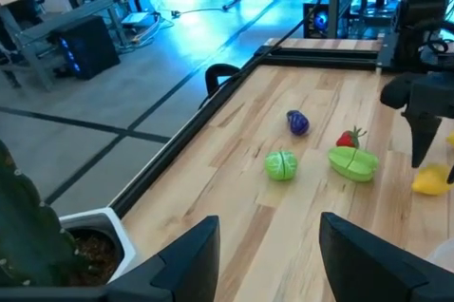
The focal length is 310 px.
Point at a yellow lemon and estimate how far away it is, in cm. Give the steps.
Location: (429, 184)
Edges: (432, 164), (432, 195)
Span in the image = 195 - 164 = 31 px
True span: about 4.2 cm
Depth = focal length * true span / span in the image = 310 * 4.2 / 31 = 42.0 cm
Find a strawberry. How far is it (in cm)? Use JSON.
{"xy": [349, 138], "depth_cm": 51.3}
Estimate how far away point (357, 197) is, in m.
0.45
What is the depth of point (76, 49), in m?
2.99
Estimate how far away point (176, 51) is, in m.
3.40
